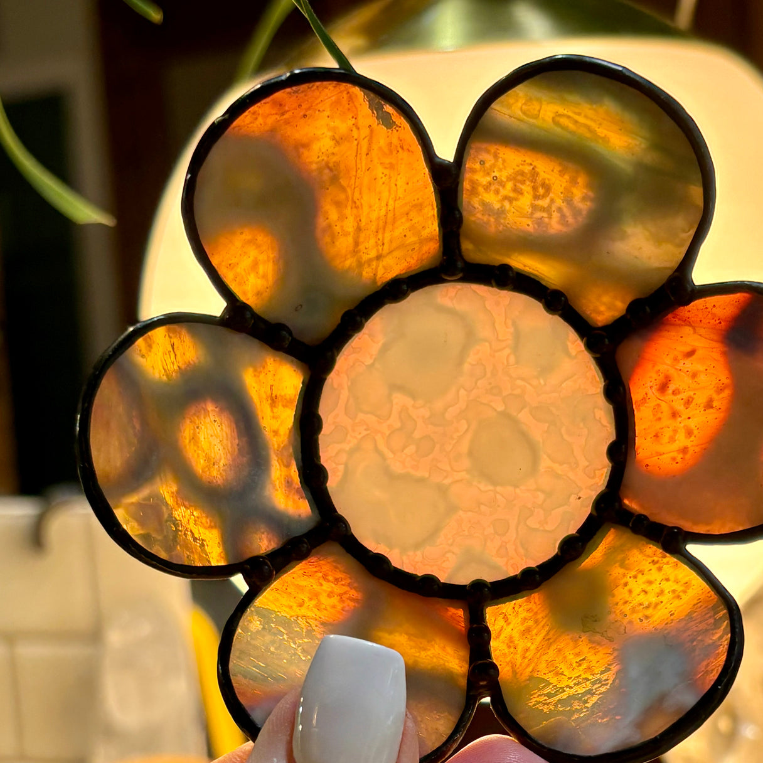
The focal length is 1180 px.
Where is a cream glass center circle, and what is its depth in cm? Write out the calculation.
Location: (464, 433)
Opposite edges: (455, 580), (474, 287)
Apparent size = √((474 - 455)² + (580 - 287)²) = 294 px
Physical size ≈ 3.7 cm
Distance from the camera = focal length · physical size / apparent size = 1180 · 3.7 / 294 = 14.9 cm
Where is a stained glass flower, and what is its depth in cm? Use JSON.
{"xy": [465, 404], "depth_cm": 14.9}
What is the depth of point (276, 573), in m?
0.147
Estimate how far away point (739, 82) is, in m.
0.167
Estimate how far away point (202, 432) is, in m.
0.144
